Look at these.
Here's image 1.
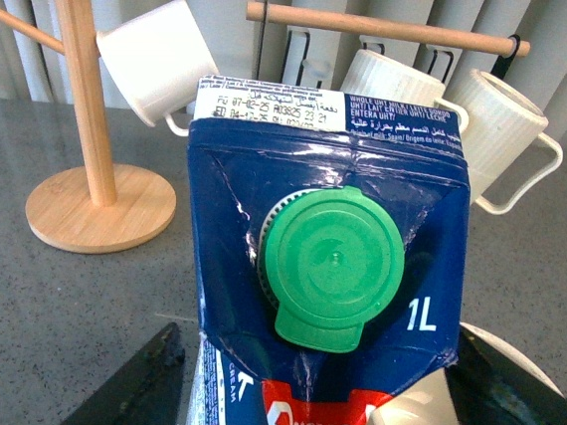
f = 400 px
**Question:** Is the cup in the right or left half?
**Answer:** Left.

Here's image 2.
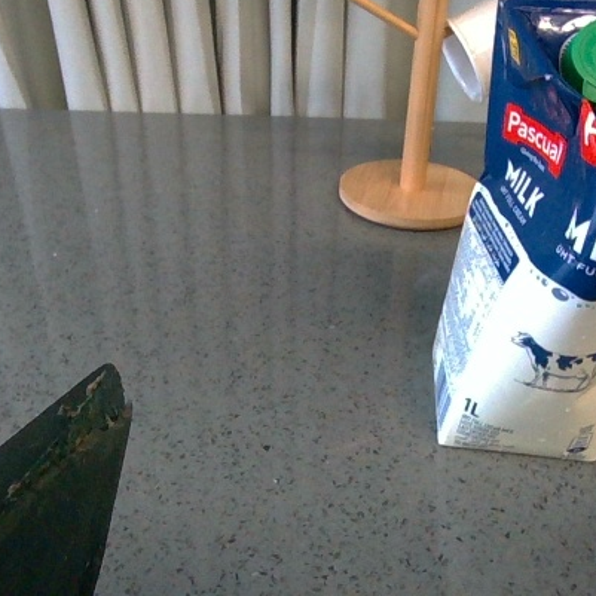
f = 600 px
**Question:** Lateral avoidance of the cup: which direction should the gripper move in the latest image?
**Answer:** Left.

